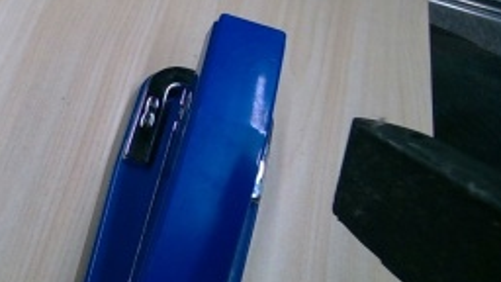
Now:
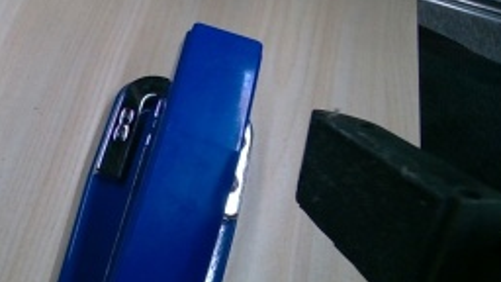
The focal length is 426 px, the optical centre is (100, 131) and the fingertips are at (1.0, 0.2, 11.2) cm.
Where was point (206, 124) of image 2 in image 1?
[233, 108]
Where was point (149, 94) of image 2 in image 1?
[173, 84]
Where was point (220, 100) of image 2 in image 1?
[246, 87]
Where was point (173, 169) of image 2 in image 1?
[203, 152]
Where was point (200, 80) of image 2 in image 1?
[227, 68]
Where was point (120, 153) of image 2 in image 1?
[147, 140]
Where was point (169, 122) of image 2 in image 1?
[198, 108]
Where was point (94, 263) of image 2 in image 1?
[126, 242]
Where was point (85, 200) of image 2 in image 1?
[113, 186]
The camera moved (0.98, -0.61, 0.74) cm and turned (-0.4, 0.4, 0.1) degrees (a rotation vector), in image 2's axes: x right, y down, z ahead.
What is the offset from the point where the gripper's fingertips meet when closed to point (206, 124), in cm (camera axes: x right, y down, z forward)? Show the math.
Same point in image 1: (233, 108)
Lens distortion: small
With the camera's turn undone = (233, 108) rotated by (0.4, -0.4, -0.1) degrees = (230, 105)
Disparity in x = 230 - 206 = 24 px
Pixels from centre = 230 - 100 = 130 px
Depth = (focal length * move right - pixels from centre * move ahead) / disparity = (426 * 0.98 - 130 * 0.74) / 24 = (417.48 - 96.2) / 24 = 321.28 / 24 = 13.4 cm
Right of the camera = (x - centre x) * depth / focal length = (206 - 100) * 13.4 / 426 = 3.3 cm
Down from the camera = (y - centre y) * depth / focal length = (124 - 131) * 13.4 / 426 = -0.2 cm
From the fingertips = (right, down, depth) - fingertips = (3.3, -0.2, 13.4) - (1.0, 0.2, 11.2) = (2.3, -0.4, 2.2) cm
Would the fingertips close on that exact spot? no
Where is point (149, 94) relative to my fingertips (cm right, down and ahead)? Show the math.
Same point in image 1: (173, 84)
Lens distortion: small
With the camera's turn undone = (173, 84) rotated by (0.4, -0.4, -0.1) degrees = (170, 81)
Disparity in x = 170 - 149 = 21 px
Pixels from centre = 170 - 100 = 70 px
Depth = (focal length * move right - pixels from centre * move ahead) / disparity = (426 * 0.98 - 70 * 0.74) / 21 = (417.48 - 51.8) / 21 = 365.68 / 21 = 17.4 cm
Right of the camera = (x - centre x) * depth / focal length = (149 - 100) * 17.4 / 426 = 2.0 cm
Down from the camera = (y - centre y) * depth / focal length = (94 - 131) * 17.4 / 426 = -1.5 cm
From the fingertips = (right, down, depth) - fingertips = (2.0, -1.5, 17.4) - (1.0, 0.2, 11.2) = (1.0, -1.7, 6.2) cm
Would the fingertips close on that exact spot? no
